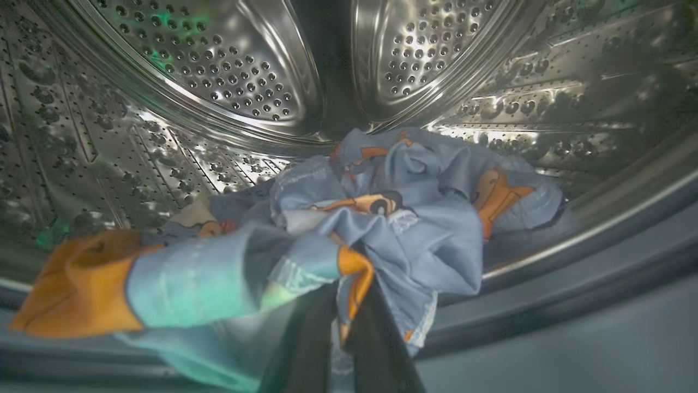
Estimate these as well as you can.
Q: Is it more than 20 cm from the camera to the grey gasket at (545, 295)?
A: No
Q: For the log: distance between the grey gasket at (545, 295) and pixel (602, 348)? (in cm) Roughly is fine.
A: Roughly 3 cm.
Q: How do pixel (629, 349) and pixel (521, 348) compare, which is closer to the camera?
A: Pixel (629, 349) is closer.
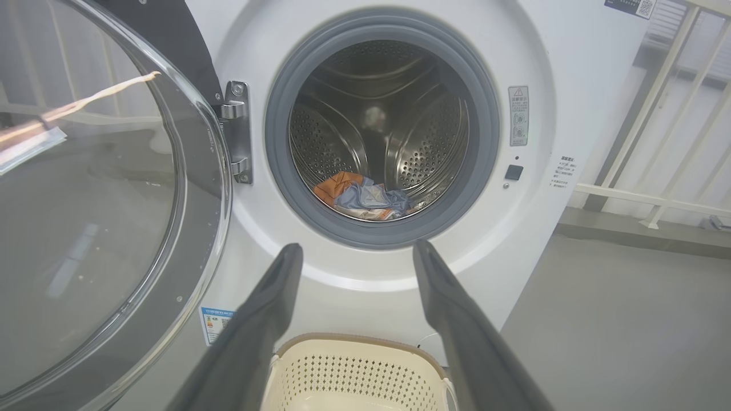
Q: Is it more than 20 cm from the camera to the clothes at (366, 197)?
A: Yes
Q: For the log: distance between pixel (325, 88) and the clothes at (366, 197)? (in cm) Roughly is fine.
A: Roughly 28 cm.
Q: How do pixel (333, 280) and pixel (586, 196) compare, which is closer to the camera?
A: Pixel (333, 280) is closer.
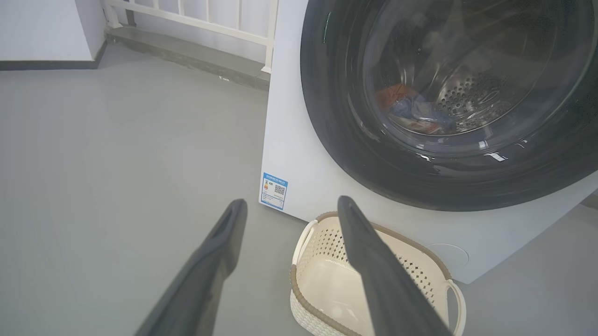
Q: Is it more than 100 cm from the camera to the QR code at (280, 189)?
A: No
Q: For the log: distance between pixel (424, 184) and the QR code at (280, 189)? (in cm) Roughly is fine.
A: Roughly 32 cm.
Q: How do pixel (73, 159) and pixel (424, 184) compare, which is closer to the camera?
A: Pixel (424, 184) is closer.
